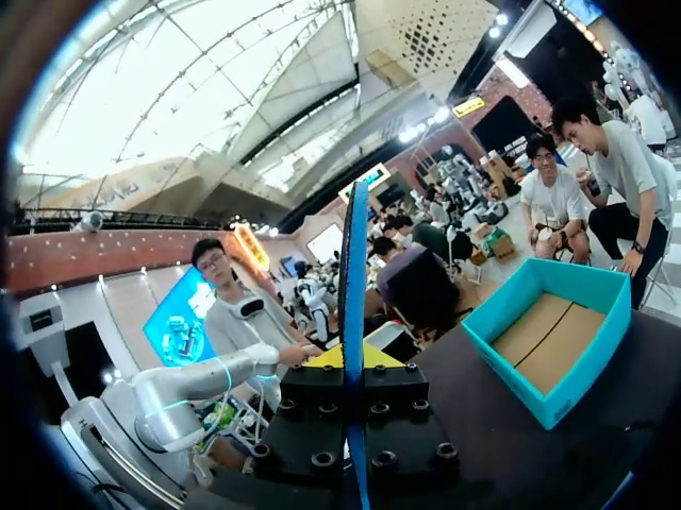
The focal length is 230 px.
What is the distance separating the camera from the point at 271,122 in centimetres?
458.2

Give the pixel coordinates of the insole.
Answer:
[355, 266]

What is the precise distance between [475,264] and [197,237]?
4.895 m

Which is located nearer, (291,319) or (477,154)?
(291,319)

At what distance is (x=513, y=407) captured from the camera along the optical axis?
31.7 centimetres

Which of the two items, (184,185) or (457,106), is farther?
(457,106)

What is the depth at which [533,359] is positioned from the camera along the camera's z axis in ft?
1.236

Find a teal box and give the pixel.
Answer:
(596, 351)

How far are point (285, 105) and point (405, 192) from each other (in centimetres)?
435.1

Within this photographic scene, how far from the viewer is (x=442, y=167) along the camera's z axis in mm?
4269

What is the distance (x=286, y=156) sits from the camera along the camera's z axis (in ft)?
19.172

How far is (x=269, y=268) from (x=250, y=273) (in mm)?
688

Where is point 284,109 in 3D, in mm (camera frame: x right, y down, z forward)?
(-1774, -3808, 4486)

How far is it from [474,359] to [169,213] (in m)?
6.087

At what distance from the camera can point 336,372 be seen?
8.2cm

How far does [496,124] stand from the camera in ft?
14.330

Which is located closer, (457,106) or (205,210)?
(457,106)

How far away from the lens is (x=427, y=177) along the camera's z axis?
6.102 m

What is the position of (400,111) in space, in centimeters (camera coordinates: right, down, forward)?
(131.3, -437.4, 535.3)
